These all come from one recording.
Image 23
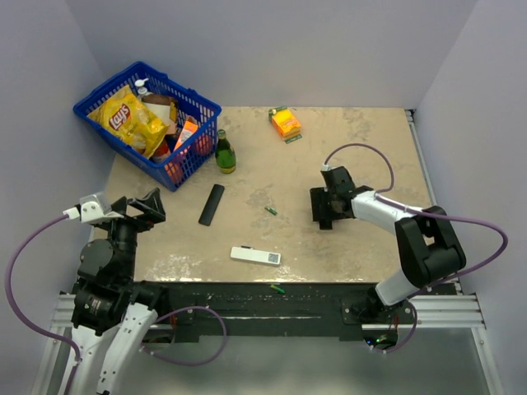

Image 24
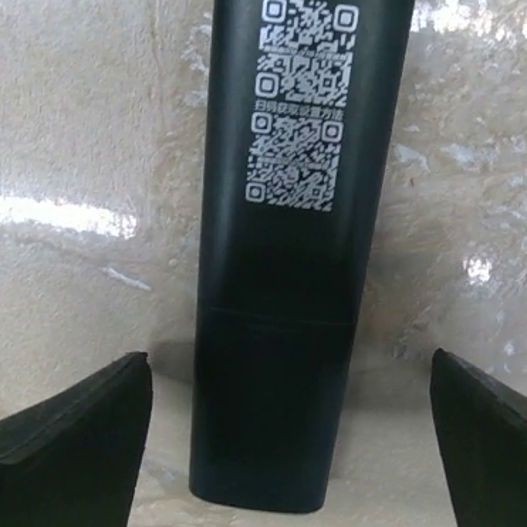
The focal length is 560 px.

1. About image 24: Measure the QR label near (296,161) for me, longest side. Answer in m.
0.039
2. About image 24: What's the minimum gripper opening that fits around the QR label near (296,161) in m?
0.017
